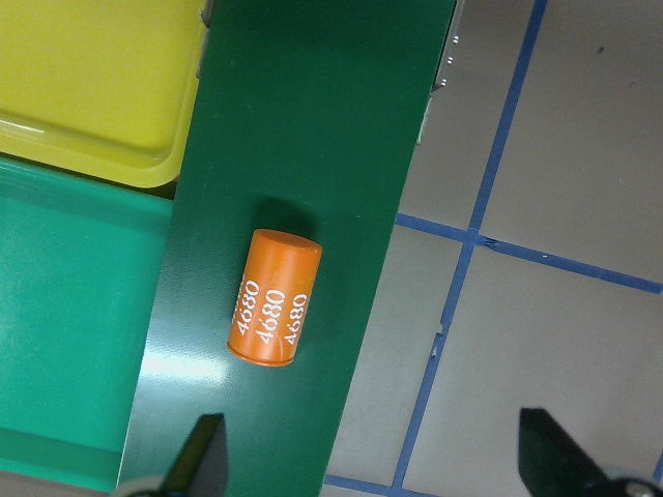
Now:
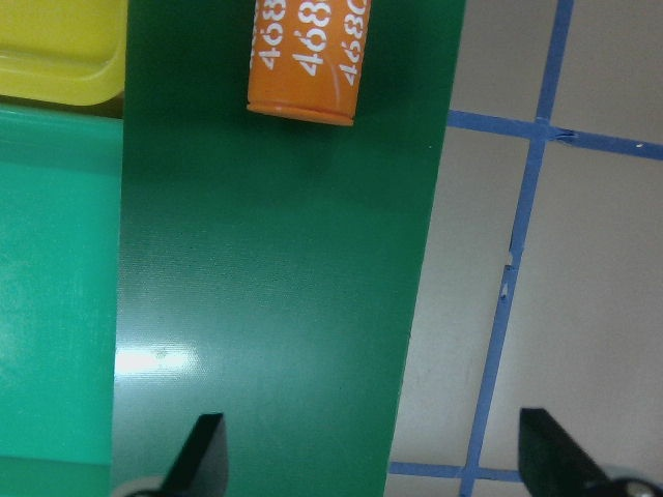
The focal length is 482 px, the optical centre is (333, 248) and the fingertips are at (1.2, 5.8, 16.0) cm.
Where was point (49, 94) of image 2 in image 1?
[113, 176]
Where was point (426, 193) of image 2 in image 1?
[370, 291]
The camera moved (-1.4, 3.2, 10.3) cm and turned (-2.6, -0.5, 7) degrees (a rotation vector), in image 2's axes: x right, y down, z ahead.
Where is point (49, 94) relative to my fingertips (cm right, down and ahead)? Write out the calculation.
Same point in image 1: (113, 176)
Lens distortion: small
Corrected for the turn = (113, 176) rotated by (2.6, 0.5, -7) degrees = (108, 181)
Parallax in y = 181 - 94 = 87 px
Pixels from centre = 181 - 248 = -67 px
Depth = (focal length · move down - pixels from centre · move ahead) / parallax = (482 · 3.2 - (-67) · 10.3) / 87 = (1542.4 - (-690.1)) / 87 = 2232.5 / 87 = 25.7 cm
Right of the camera = (x - centre x) · depth / focal length = (49 - 333) · 25.7 / 482 = -15.1 cm
Down from the camera = (y - centre y) · depth / focal length = (94 - 248) · 25.7 / 482 = -8.2 cm
From the fingertips = (right, down, depth) - fingertips = (-15.1, -8.2, 25.7) - (1.2, 5.8, 16.0) = (-16.3, -14.0, 9.7) cm
Between the fingers? no
